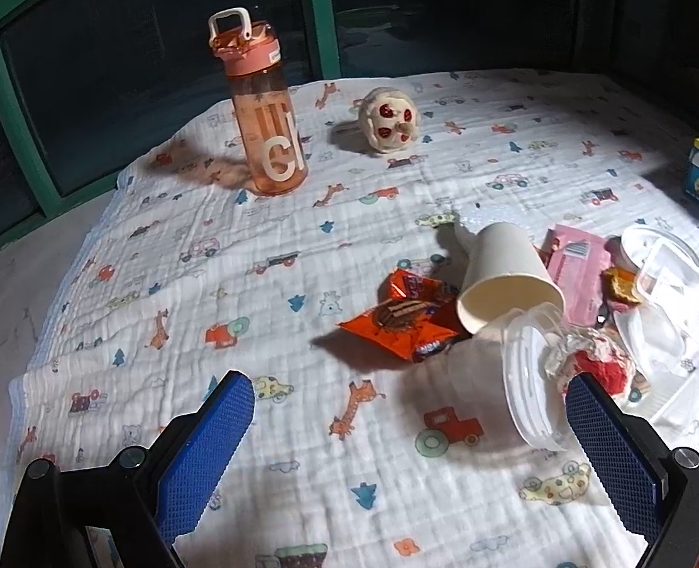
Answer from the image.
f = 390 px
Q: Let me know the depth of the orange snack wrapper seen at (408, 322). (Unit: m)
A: The camera is 0.277 m from the orange snack wrapper seen at (408, 322).
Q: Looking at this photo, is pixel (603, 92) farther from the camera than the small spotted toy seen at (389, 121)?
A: Yes.
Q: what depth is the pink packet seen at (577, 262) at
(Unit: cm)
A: 29.4 cm.
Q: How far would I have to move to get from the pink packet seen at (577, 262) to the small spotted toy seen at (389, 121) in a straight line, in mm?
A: ~297 mm
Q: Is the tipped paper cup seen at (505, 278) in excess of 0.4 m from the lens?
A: No.
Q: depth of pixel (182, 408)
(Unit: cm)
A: It's 28.8 cm away.
